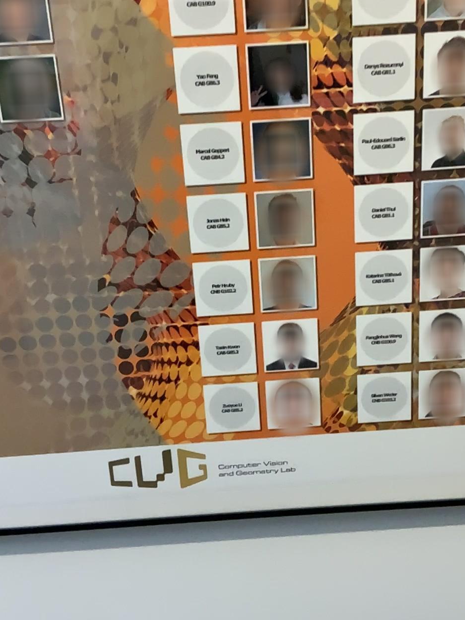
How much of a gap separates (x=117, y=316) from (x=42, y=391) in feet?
0.50

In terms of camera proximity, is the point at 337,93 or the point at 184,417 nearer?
the point at 337,93

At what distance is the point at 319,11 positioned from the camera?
920 millimetres

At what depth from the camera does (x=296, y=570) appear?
1228 mm

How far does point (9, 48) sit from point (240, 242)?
36 centimetres

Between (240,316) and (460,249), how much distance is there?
0.30m

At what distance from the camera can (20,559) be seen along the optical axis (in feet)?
3.99

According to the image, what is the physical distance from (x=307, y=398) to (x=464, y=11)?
54 cm

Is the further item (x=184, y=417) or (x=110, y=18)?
(x=184, y=417)

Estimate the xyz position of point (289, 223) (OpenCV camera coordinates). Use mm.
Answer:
(72, -110, 1012)

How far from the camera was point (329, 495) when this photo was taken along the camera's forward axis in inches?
45.7

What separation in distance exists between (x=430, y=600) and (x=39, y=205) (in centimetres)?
84

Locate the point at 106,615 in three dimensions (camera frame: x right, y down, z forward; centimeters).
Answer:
(-19, 47, 126)

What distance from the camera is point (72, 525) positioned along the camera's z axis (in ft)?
3.90

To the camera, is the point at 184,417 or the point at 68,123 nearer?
the point at 68,123

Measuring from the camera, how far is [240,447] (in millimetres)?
1129

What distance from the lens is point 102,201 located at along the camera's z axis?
3.28 feet

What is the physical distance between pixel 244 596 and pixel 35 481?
37cm

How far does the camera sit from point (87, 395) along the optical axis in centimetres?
110

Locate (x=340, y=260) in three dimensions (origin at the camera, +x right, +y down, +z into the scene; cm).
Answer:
(14, -6, 103)

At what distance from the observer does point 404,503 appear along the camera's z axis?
3.85 feet
